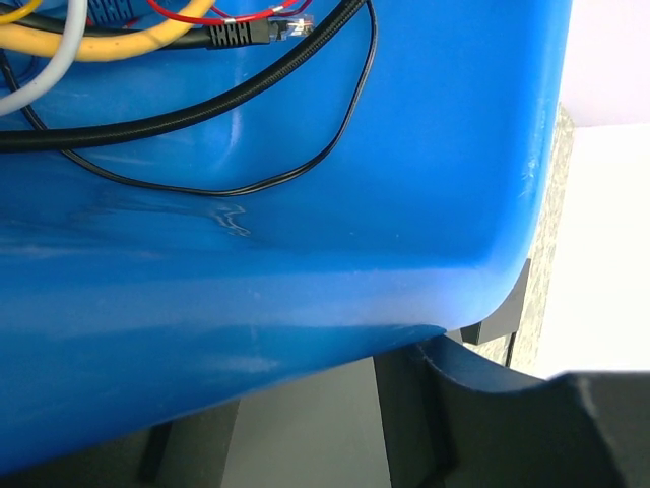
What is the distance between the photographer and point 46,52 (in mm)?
122

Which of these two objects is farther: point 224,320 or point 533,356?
point 533,356

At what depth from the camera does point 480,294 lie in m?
0.112

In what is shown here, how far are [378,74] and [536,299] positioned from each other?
69.0 cm

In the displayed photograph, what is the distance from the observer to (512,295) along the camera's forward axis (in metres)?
0.493

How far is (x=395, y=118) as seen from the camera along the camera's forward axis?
139 millimetres

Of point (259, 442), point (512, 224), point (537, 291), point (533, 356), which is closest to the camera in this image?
point (512, 224)

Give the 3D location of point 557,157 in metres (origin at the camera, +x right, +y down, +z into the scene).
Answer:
(0.394, -0.151, 0.665)

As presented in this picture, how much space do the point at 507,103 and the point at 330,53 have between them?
0.252 ft

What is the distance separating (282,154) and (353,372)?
0.120 metres

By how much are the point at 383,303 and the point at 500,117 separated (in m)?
0.069

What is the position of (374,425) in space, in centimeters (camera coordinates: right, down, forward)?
(3.1, 10.8, 24.0)

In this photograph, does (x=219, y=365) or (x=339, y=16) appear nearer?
(x=219, y=365)

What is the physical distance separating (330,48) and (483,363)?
0.440 ft

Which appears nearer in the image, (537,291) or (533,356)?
(537,291)

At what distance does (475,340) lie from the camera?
0.421m

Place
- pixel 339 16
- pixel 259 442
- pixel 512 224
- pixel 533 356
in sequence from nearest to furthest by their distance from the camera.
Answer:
pixel 512 224 → pixel 339 16 → pixel 259 442 → pixel 533 356

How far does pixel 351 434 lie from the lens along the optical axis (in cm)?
22.2

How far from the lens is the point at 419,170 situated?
0.131 meters

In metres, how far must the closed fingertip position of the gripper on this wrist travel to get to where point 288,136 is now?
0.071

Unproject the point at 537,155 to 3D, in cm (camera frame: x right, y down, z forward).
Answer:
(6.1, -2.6, 11.3)

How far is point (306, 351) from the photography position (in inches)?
2.89

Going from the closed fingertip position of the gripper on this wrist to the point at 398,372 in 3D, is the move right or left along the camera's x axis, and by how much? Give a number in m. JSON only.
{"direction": "right", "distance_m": 0.024}

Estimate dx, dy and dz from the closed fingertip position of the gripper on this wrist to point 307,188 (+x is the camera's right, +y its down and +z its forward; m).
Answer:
(-0.001, -0.042, 0.015)

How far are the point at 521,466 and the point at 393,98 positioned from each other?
124mm

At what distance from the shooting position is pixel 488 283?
4.45 inches

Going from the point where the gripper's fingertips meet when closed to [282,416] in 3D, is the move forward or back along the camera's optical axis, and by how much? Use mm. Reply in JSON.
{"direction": "forward", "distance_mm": 27}
